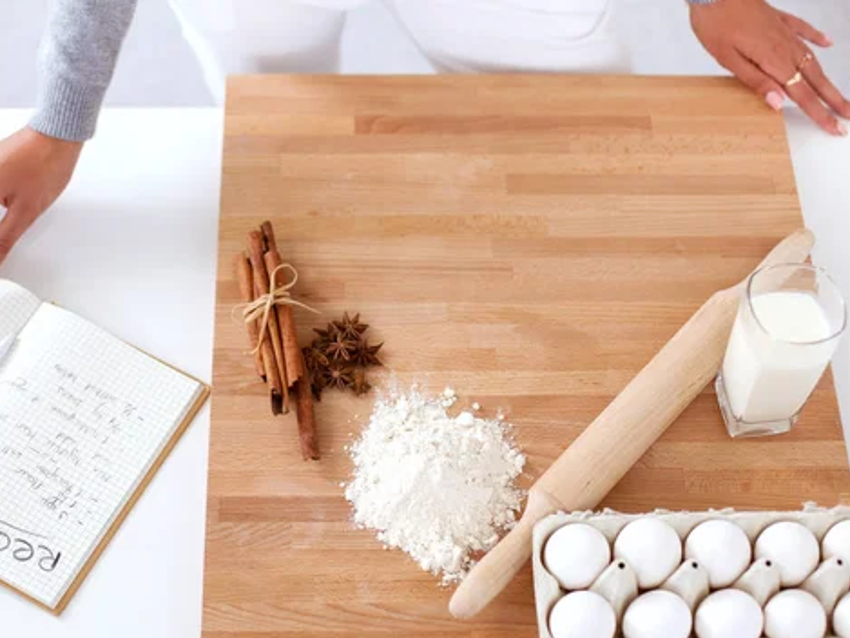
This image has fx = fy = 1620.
I'd like to know the width of the glass of milk seen at column 778, row 347.
(A) 0.069 metres
(B) 0.122 metres
(A)
How long is the glass of milk seen at column 778, row 347 please?
(A) 0.031 metres
(B) 0.126 metres
(C) 0.050 metres
(D) 0.079 metres
(B)
Depth to the bundle of cinnamon sticks, please.
(A) 3.863 metres
(B) 6.958 metres
(C) 2.145 metres
(D) 1.191 metres
(D)
What's the overall length of the bundle of cinnamon sticks?
(A) 0.037 metres
(B) 0.080 metres
(C) 0.172 metres
(D) 0.017 metres
(C)
